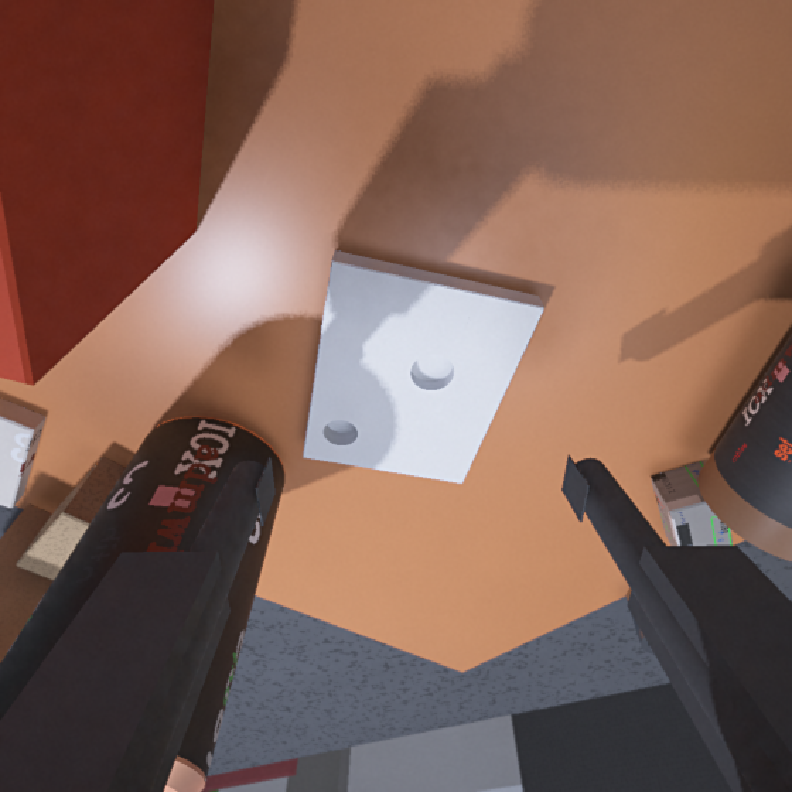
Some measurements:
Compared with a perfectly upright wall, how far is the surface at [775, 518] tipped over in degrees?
about 44 degrees

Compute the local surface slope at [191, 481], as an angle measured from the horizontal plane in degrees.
about 90 degrees

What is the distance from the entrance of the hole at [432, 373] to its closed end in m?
about 0.006 m

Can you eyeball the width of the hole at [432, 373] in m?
about 0.017 m

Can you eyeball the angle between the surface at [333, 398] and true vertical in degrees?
about 90 degrees

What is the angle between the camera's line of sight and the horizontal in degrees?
about 52 degrees

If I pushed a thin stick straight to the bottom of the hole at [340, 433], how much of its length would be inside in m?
about 0.008 m

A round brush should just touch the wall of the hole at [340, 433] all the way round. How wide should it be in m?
about 0.015 m

